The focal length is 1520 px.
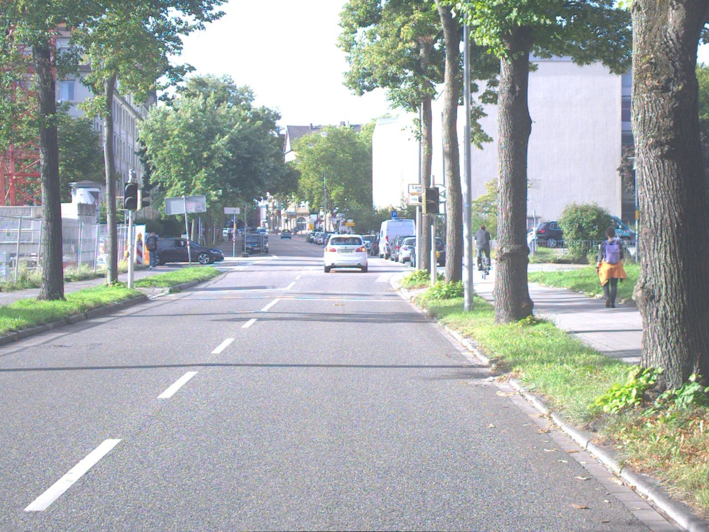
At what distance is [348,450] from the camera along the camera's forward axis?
1098 cm

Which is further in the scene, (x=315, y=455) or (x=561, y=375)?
(x=561, y=375)

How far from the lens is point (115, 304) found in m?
33.1

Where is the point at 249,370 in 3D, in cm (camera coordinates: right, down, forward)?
(-121, 120, 1748)

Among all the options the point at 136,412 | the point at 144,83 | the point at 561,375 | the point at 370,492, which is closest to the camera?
the point at 370,492

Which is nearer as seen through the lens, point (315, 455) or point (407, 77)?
point (315, 455)

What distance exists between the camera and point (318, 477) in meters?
9.68

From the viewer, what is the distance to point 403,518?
8.27 metres

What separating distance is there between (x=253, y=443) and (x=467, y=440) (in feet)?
5.25

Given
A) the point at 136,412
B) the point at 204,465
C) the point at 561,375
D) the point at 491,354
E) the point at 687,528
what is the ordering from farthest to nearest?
the point at 491,354 > the point at 561,375 > the point at 136,412 > the point at 204,465 > the point at 687,528

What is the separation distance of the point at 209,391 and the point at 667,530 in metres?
7.74

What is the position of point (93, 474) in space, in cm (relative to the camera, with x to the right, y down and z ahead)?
(-168, 133, 976)

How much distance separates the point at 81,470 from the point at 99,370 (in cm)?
770

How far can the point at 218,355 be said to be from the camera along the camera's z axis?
64.7ft

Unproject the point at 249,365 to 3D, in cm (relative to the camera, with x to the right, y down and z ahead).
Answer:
(-126, 119, 1827)

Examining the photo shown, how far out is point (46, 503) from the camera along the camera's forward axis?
8659mm

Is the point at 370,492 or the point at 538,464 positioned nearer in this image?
the point at 370,492

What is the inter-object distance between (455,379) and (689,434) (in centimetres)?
645

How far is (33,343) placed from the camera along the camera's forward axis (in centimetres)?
2268

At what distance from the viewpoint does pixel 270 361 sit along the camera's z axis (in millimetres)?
19041

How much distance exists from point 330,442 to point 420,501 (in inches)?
107

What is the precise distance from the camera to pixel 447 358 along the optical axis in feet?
64.5

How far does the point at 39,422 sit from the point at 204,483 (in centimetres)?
357
